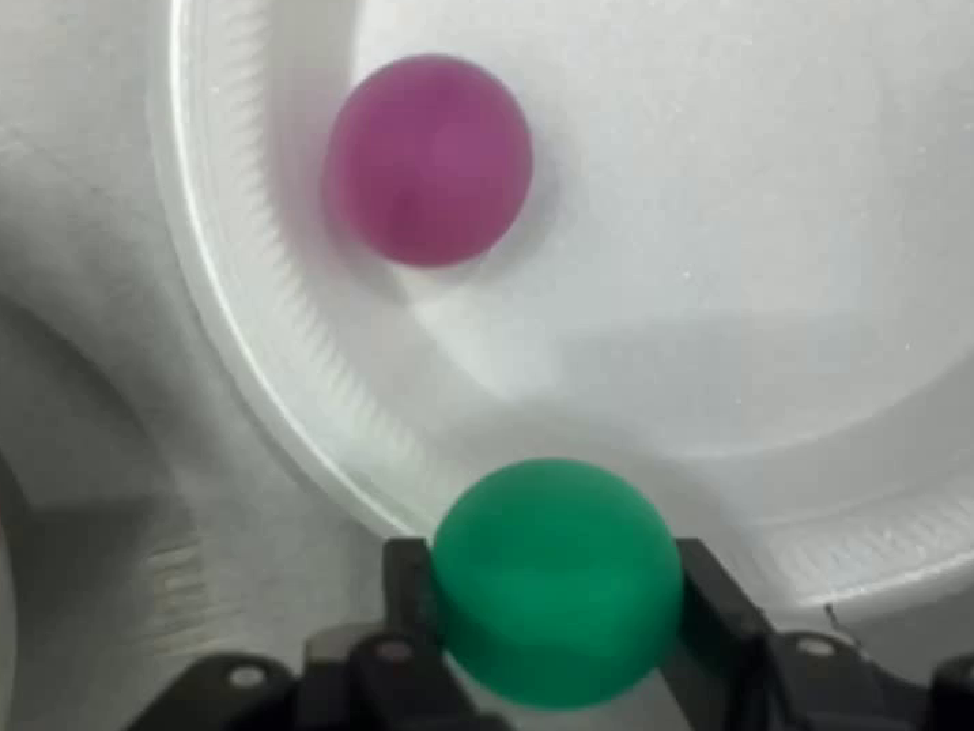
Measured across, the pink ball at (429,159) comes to 0.041 meters.
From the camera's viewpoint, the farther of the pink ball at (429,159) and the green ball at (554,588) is the pink ball.
